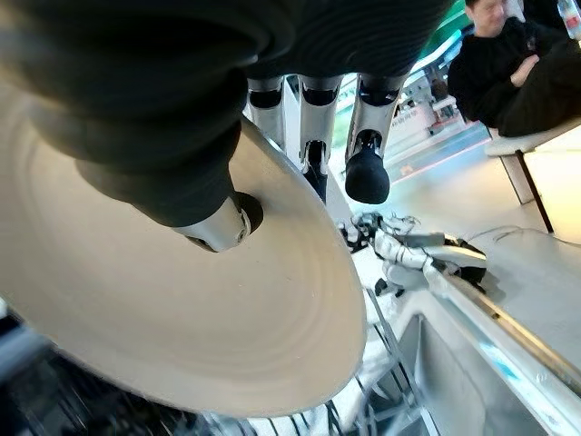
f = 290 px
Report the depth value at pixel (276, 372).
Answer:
I'd estimate 17.2 cm.
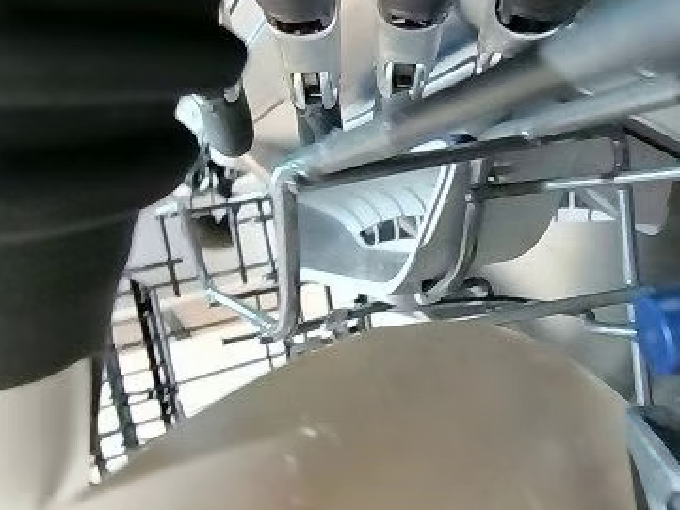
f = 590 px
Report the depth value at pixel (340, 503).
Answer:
I'd estimate 9.7 cm.
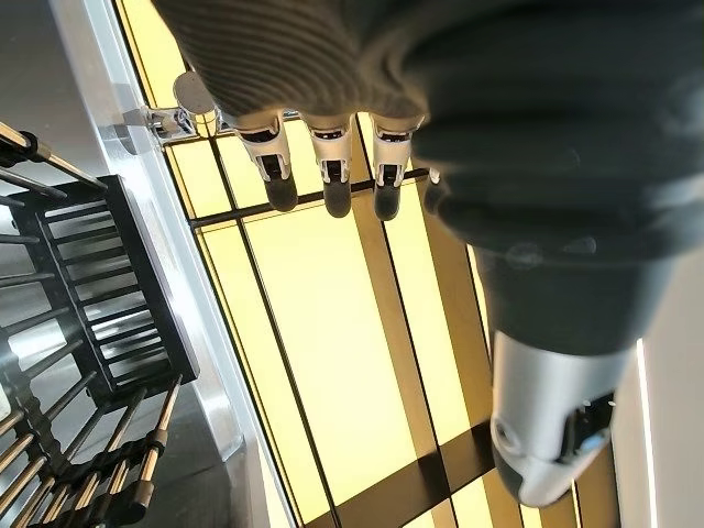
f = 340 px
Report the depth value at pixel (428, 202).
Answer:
I'd estimate 8.2 cm.
